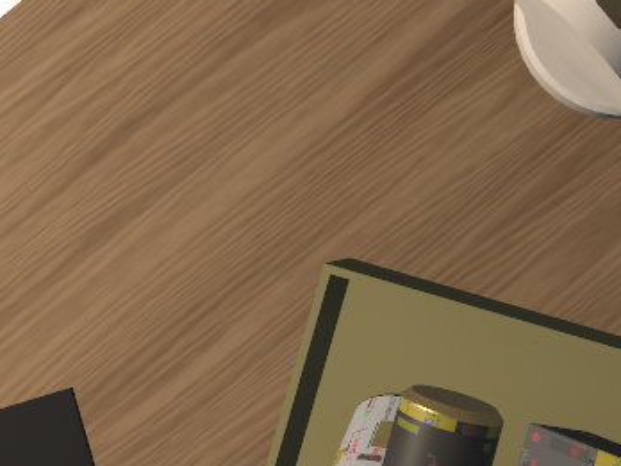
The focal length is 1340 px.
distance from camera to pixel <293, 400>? 626mm
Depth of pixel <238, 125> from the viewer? 851mm
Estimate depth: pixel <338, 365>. 842mm
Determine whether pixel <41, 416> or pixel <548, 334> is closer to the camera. Pixel <548, 334>
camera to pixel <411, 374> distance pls 838mm
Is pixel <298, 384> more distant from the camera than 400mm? Yep
